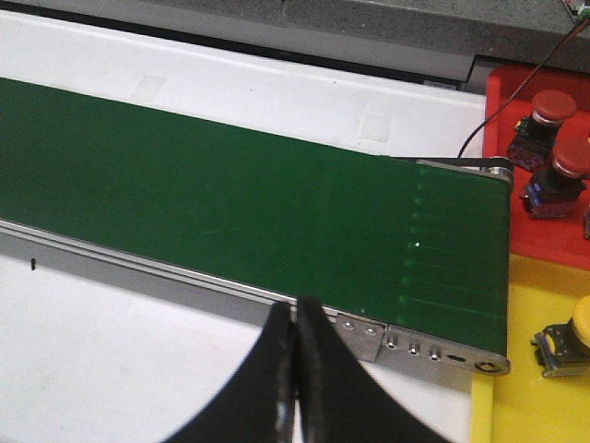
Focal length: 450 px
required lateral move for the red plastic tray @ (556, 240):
right
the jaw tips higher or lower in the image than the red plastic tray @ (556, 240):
lower
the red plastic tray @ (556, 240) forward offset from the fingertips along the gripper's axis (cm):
28.5
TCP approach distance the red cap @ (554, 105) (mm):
323
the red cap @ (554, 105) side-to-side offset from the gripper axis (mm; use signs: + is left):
-231
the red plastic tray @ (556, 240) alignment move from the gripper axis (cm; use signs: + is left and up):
(-23.5, -10.0)
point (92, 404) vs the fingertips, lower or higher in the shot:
lower
